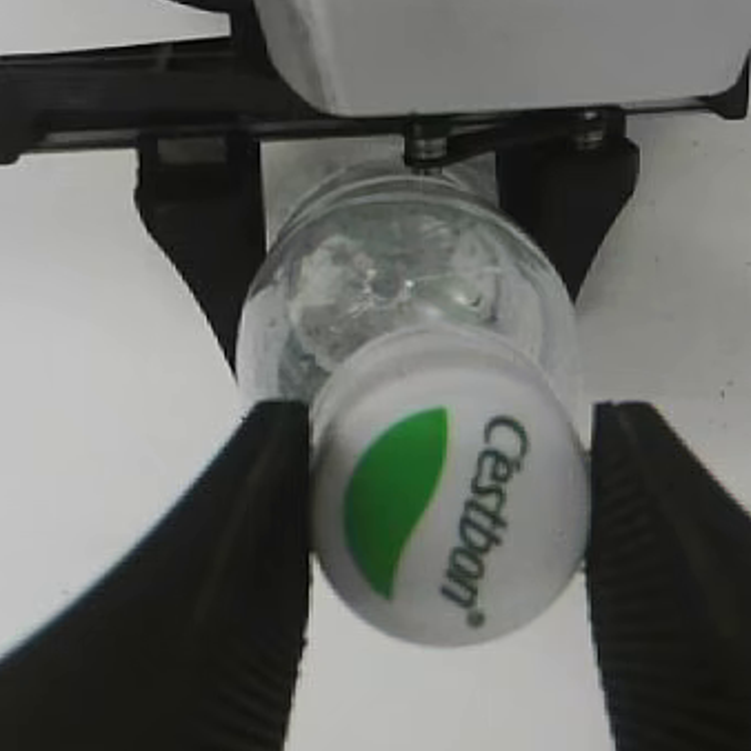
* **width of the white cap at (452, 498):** 2.9 centimeters
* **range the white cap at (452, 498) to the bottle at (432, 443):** 0.6 centimeters
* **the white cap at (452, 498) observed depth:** 11.1 centimeters
